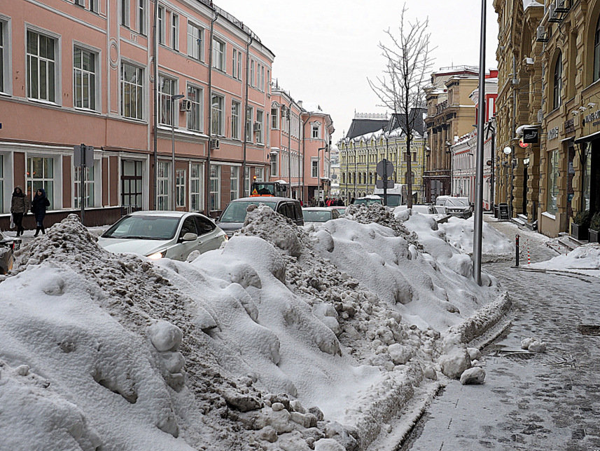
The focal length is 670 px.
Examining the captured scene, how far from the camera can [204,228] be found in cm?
1284

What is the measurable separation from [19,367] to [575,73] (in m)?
24.5

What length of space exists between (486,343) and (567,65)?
63.5 feet

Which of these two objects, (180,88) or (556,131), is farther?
(180,88)

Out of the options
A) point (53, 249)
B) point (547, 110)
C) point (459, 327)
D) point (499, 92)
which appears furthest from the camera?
point (499, 92)

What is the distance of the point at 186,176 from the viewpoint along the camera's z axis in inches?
1524

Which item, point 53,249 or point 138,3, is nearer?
point 53,249

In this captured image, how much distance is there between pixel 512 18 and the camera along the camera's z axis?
141 ft

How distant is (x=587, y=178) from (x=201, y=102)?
24.8 m

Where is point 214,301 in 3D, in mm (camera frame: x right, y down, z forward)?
(-719, 636, 5673)

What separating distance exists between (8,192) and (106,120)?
7.37 meters

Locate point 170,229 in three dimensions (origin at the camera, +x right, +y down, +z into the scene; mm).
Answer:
(-2271, 61, 11800)

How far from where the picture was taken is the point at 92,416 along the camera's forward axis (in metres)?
3.69

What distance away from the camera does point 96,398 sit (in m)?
3.84

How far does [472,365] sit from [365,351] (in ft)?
4.25

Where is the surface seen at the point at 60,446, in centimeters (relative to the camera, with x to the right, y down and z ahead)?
(-113, 104, 320)

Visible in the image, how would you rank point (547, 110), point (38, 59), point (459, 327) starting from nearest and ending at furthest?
point (459, 327), point (38, 59), point (547, 110)

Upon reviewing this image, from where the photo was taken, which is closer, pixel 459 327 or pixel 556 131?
pixel 459 327

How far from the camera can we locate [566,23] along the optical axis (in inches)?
977

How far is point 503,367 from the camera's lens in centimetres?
761

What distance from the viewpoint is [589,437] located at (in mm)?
5415

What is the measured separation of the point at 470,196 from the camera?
7645 cm

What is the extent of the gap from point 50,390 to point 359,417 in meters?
2.54
